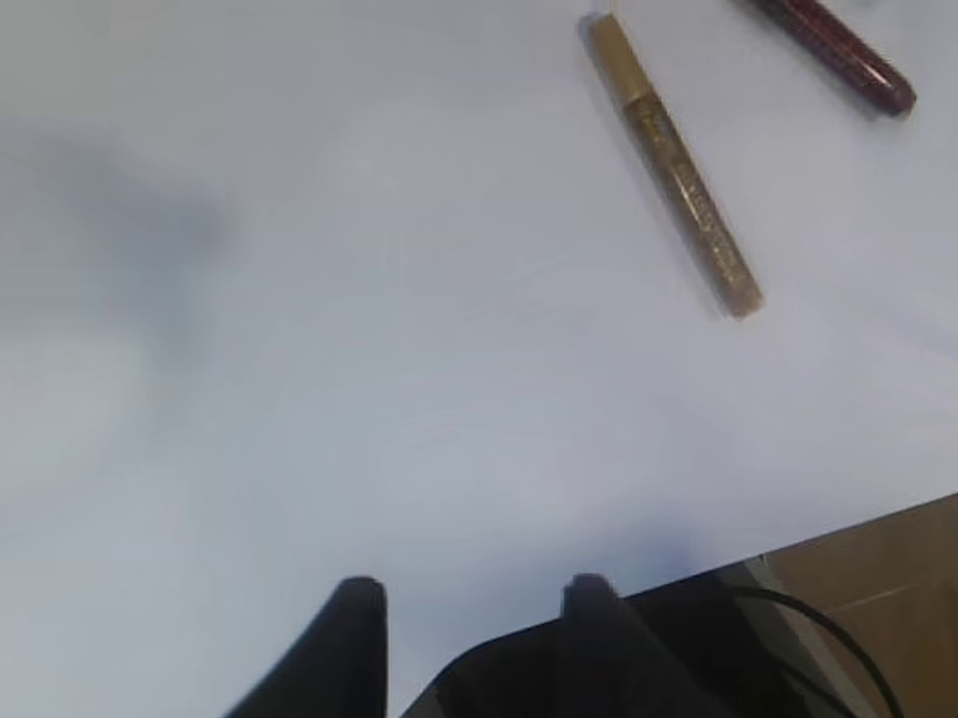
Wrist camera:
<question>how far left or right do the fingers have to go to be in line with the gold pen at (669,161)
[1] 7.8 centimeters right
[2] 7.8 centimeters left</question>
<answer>1</answer>
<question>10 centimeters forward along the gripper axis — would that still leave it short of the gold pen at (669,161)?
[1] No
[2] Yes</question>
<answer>2</answer>
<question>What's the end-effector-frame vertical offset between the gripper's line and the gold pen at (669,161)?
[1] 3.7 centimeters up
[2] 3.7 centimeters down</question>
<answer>1</answer>
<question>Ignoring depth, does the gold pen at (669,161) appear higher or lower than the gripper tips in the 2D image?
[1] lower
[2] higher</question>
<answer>2</answer>
